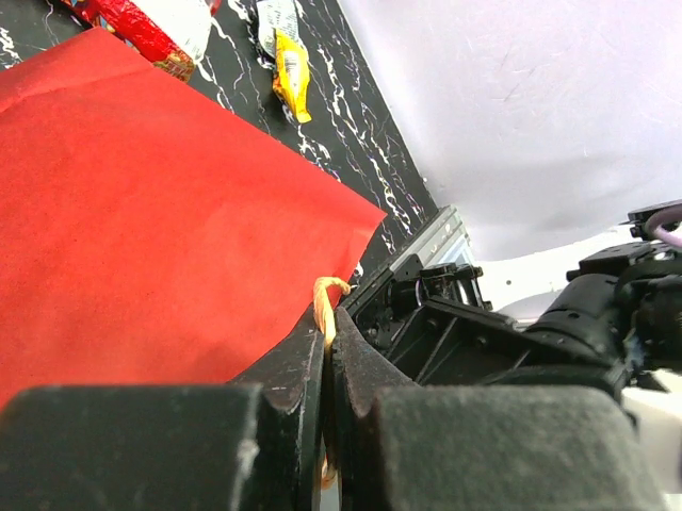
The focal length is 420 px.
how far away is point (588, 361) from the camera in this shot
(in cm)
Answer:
16.8 centimetres.
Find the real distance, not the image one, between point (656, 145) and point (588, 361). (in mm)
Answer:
602 millimetres.
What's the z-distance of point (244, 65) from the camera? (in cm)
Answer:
53.7 centimetres.
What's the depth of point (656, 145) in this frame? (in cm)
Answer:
59.9 centimetres.
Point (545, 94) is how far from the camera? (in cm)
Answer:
64.8 centimetres.
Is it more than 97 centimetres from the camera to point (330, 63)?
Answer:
Nope.
